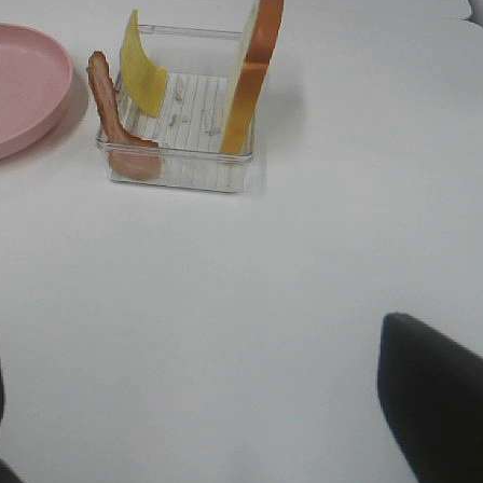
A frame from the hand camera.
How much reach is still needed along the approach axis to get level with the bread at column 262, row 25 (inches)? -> 13.4
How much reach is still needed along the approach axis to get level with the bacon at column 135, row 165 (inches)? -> 13.7
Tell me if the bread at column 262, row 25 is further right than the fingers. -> Yes
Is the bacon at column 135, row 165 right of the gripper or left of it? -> left
